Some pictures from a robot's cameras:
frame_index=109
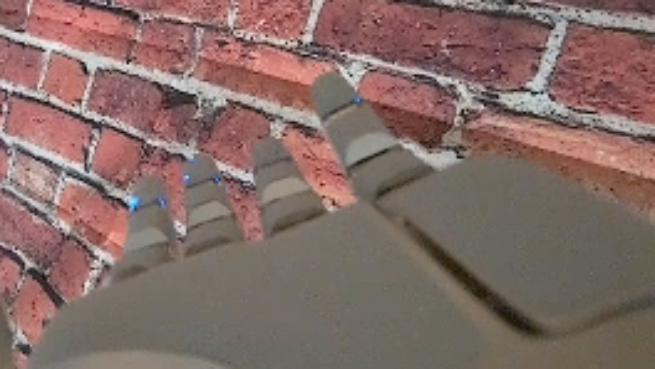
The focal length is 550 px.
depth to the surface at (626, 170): 47.9 cm.
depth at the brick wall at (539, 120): 50.0 cm.
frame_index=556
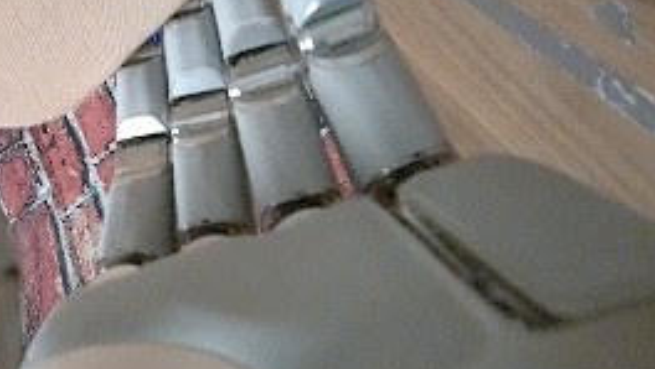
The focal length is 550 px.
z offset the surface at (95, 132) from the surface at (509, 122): 31.3 cm.
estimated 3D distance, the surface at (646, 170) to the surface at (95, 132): 56.4 cm.
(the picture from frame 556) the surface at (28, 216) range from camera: 63.3 cm.
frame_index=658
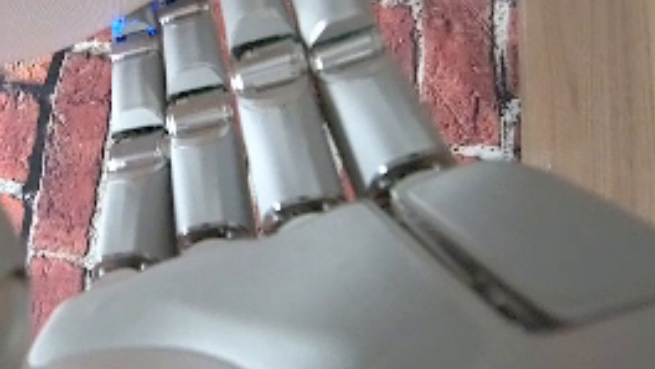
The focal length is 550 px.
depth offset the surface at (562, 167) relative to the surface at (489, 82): -8.6 cm.
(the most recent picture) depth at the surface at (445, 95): 54.7 cm.
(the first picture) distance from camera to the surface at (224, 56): 60.2 cm.
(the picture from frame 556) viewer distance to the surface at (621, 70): 26.2 cm.
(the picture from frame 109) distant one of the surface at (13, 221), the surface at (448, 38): The surface at (13, 221).
